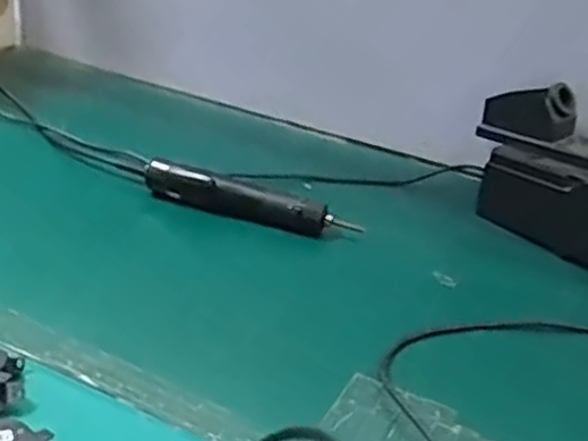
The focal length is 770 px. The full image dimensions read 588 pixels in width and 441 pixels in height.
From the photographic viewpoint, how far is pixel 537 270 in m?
0.812

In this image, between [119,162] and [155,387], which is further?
[119,162]

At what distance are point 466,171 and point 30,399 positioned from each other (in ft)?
1.949

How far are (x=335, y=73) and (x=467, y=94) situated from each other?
0.273 m

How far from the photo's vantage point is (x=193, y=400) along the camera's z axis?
555mm

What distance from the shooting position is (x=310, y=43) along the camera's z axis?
1.517m

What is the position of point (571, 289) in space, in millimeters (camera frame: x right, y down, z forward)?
(272, 68, 776)

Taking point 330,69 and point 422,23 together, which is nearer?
point 422,23

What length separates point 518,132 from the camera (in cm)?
85.9

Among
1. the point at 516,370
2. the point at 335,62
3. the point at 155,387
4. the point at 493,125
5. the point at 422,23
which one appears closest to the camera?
the point at 155,387

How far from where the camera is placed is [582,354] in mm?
666

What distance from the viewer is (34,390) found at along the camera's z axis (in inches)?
21.17

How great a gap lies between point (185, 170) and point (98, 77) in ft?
1.346

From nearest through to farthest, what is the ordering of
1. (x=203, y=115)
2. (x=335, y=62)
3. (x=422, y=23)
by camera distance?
1. (x=203, y=115)
2. (x=422, y=23)
3. (x=335, y=62)

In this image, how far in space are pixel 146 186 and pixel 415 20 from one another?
0.680 meters

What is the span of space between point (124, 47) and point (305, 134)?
722 millimetres

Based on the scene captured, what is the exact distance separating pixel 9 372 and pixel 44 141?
0.452m

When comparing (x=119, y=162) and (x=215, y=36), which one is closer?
(x=119, y=162)

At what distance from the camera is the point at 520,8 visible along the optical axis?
1184 mm

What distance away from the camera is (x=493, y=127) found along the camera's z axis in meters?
0.872

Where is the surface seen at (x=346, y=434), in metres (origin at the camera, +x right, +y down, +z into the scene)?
(0.036, 0.150, 0.550)

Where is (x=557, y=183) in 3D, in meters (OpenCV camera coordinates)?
(0.269, -0.038, 0.805)

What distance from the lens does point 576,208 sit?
31.44 inches
